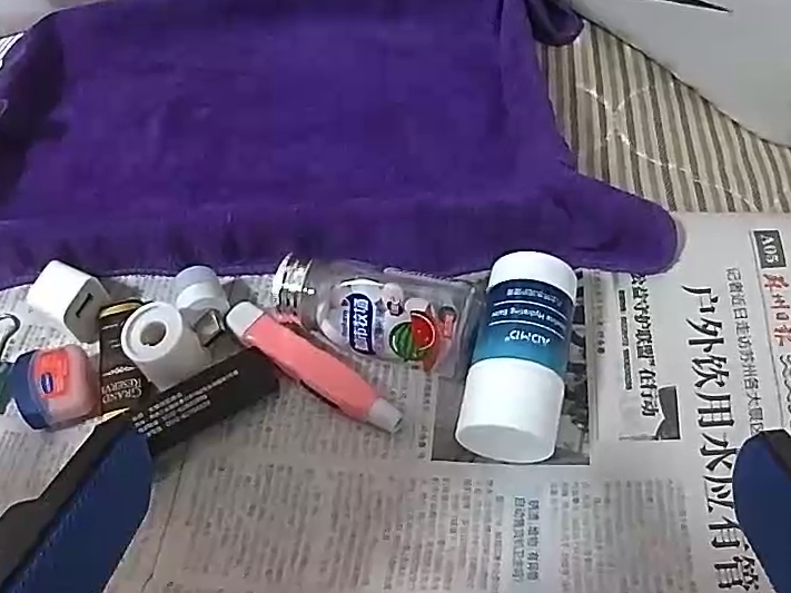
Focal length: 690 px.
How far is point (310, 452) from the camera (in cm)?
24.9
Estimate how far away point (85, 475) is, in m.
0.086
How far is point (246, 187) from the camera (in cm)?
33.4
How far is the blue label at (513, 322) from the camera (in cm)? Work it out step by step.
Physical size ≈ 3.1 cm
Endpoints: (483, 319), (568, 330)
Size in pixels = √((568 − 483)² + (330 − 319)²) = 86 px
Distance = focal length × physical size ÷ size in pixels = 690 × 3.1 ÷ 86 = 24.9 cm
